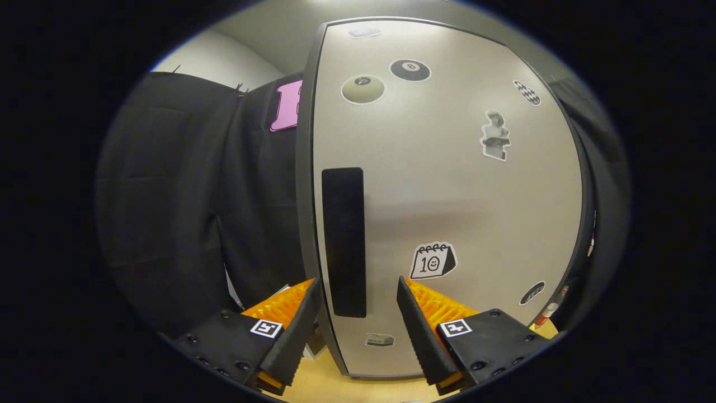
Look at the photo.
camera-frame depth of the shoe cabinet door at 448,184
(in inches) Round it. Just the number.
6
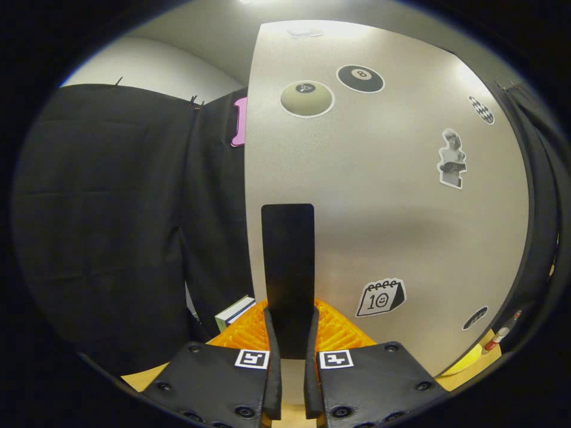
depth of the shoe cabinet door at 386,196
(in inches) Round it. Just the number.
5
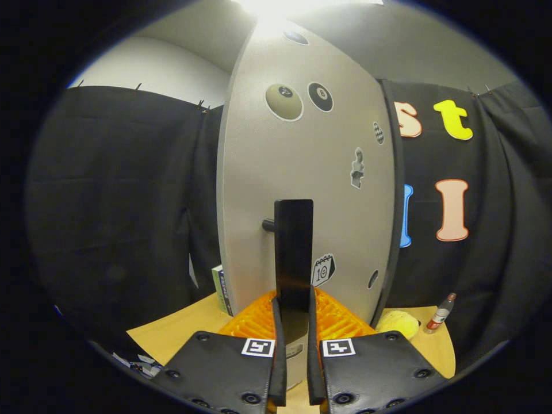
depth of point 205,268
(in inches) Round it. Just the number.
34
